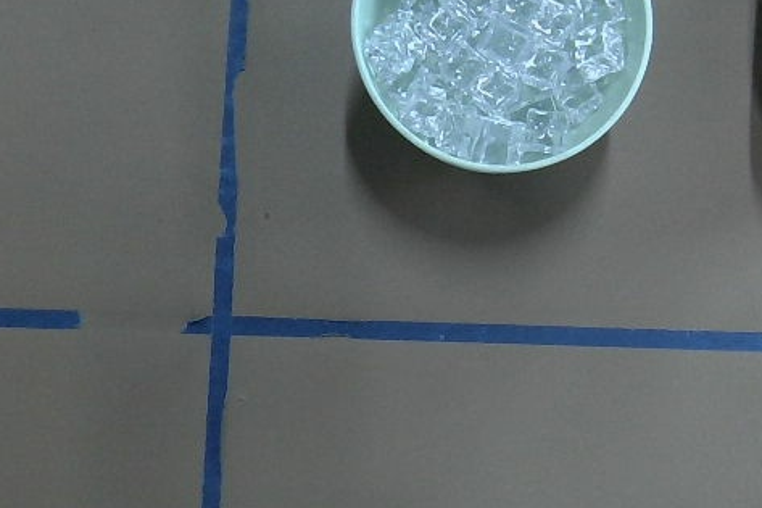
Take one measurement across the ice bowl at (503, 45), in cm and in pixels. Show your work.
True span ~ 13.3 cm
Edge pixels: (353, 52), (650, 52)
Span in pixels = 650 - 353 = 297 px
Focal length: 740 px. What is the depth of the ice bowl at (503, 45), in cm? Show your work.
Depth = focal length * true span / span in pixels = 740 * 13.3 / 297 = 33.1 cm
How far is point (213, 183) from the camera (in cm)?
38.5
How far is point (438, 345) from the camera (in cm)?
38.3
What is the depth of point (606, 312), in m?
0.385
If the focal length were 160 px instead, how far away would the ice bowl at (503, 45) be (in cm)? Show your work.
Depth = focal length * true span / span in pixels = 160 * 13.3 / 297 = 7.2 cm
